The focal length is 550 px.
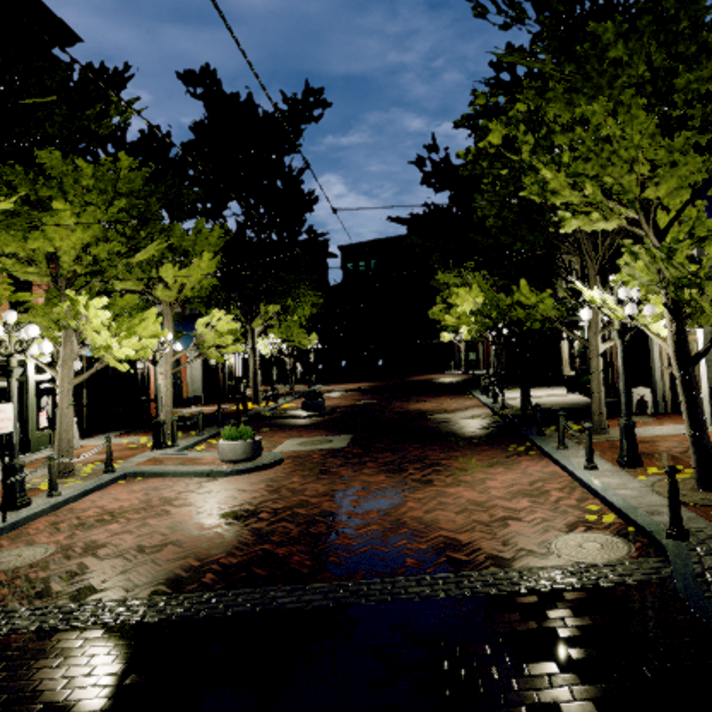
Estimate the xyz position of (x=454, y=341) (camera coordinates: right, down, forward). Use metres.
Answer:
(9.14, -1.47, 48.82)

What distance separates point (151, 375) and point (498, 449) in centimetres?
2027

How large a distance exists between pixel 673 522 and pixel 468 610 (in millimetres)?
2880

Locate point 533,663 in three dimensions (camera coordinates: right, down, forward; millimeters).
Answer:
(1503, 2539, 4589)

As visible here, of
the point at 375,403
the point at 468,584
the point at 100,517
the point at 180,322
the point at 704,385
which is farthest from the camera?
the point at 375,403

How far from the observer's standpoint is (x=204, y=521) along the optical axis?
32.2 ft

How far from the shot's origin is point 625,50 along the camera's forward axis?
21.3 feet

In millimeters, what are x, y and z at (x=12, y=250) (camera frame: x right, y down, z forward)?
(-7253, -2347, 12796)

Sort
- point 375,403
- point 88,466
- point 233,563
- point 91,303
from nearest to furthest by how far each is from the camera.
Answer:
point 233,563 < point 91,303 < point 88,466 < point 375,403

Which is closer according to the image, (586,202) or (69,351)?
(586,202)

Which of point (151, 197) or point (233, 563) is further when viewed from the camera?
point (151, 197)

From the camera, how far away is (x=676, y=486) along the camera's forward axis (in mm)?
6362

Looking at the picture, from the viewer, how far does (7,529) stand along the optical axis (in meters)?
10.3

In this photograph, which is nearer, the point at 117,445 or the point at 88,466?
the point at 88,466

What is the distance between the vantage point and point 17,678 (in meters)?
5.48

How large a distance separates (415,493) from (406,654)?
5246mm

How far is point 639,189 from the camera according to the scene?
7.35 metres

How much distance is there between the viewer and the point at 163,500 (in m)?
11.5

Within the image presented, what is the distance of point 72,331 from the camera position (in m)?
14.0

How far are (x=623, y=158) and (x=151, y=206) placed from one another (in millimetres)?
11490

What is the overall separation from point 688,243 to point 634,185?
199 centimetres

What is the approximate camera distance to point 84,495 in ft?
40.9

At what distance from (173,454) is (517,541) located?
11.3m
